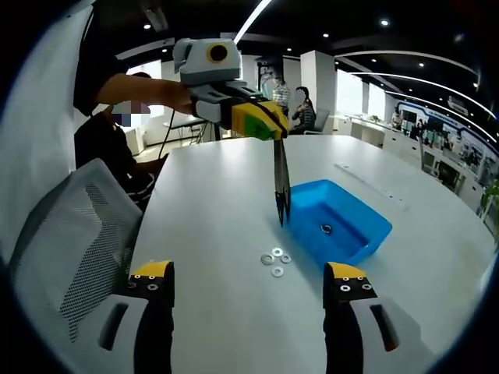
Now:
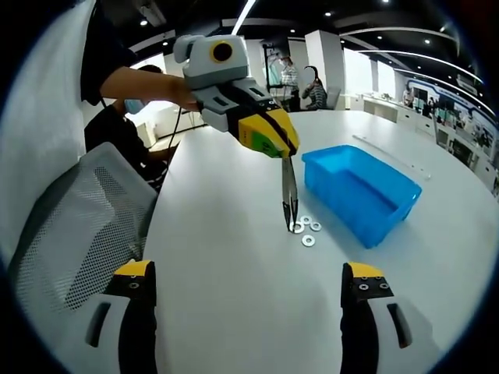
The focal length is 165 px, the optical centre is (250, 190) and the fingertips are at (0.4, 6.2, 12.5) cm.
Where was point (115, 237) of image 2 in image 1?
[104, 250]
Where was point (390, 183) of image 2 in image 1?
[362, 219]
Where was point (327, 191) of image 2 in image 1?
[299, 225]
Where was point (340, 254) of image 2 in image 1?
[306, 286]
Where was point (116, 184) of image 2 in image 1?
[105, 200]
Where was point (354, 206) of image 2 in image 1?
[324, 240]
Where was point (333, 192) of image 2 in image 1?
[305, 227]
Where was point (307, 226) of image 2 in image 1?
[277, 258]
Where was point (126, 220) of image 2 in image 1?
[114, 235]
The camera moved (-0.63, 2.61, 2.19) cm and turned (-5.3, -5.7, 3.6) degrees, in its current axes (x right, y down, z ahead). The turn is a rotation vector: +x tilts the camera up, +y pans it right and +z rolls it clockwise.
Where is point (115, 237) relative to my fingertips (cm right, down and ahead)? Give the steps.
Same point in image 1: (104, 250)
Lens distortion: too large to triangulate
Depth by eye ≈ 18.0 cm
Right of the camera ≈ -20.7 cm
Down from the camera ≈ 7.1 cm
Offset = (right, down, depth) - fingertips = (-20.7, 7.1, 18.0) - (0.4, 6.2, 12.5) = (-21.1, 0.9, 5.5) cm
Would closing now pinch that exact spot? no
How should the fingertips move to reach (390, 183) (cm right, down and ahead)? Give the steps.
Same point in image 1: (362, 219)
Lens distortion: too large to triangulate
Depth by eye ≈ 19.0 cm
Right of the camera ≈ 22.0 cm
Down from the camera ≈ -1.1 cm
Offset = (right, down, depth) - fingertips = (22.0, -1.1, 19.0) - (0.4, 6.2, 12.5) = (21.6, -7.3, 6.5) cm
Would closing now pinch that exact spot? no
